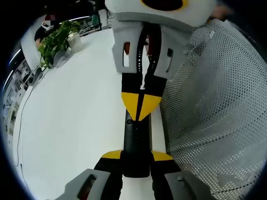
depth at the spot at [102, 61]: 264 mm.
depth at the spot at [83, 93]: 189 mm.
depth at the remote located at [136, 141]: 126 mm.
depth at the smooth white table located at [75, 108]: 168 mm.
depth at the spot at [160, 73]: 89 mm.
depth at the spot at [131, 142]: 126 mm.
